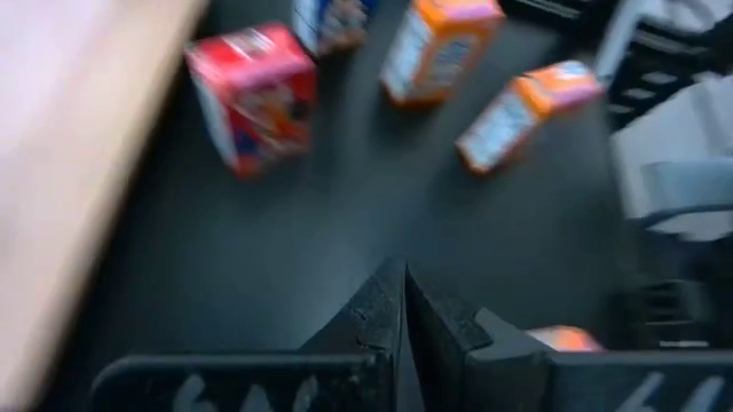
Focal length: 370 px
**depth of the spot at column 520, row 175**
approx. 43.7 cm

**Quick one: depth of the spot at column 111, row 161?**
approx. 28.1 cm

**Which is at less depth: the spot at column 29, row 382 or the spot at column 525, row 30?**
the spot at column 29, row 382

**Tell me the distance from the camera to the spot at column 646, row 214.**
approx. 46.4 cm

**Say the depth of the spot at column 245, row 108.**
approx. 27.0 cm

